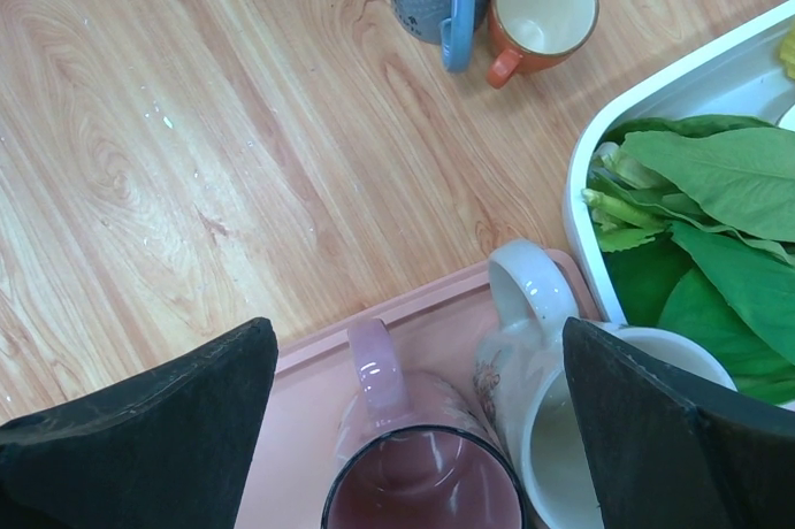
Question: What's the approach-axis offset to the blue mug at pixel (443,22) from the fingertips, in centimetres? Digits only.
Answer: 23.4

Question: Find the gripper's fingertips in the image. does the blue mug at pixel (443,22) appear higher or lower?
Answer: higher

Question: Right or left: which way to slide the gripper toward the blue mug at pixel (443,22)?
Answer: right

